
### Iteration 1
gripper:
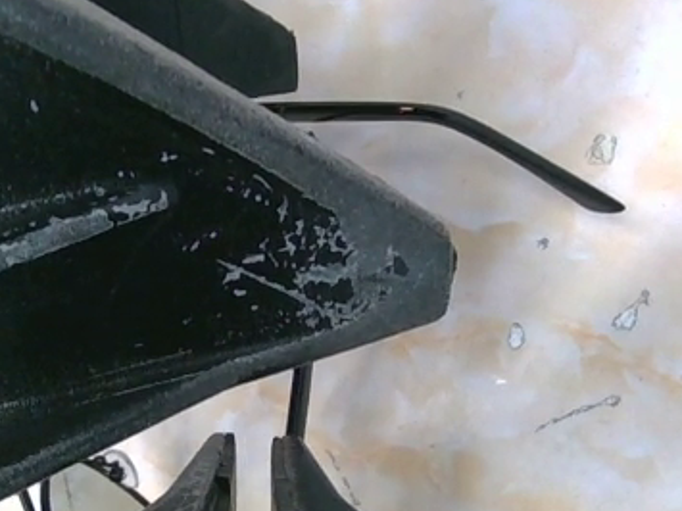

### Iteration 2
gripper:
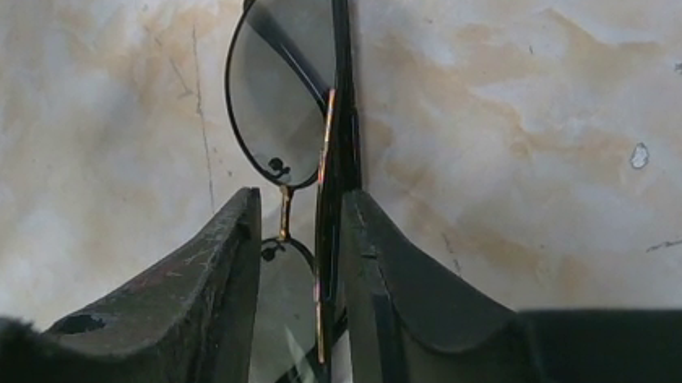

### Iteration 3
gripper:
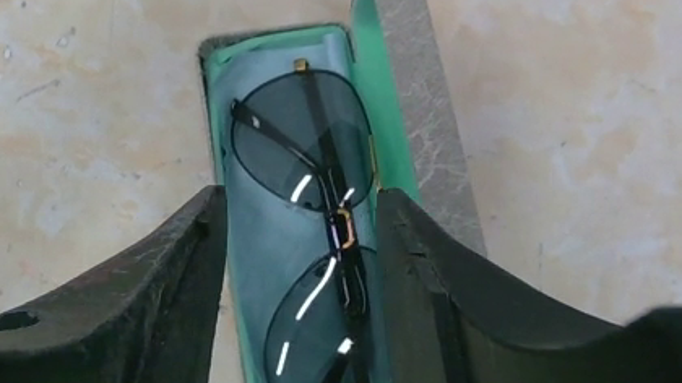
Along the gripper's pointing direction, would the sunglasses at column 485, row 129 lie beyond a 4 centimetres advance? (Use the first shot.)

Yep

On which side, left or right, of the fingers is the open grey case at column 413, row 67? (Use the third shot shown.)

Right

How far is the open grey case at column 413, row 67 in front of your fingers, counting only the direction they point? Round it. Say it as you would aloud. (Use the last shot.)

Six centimetres

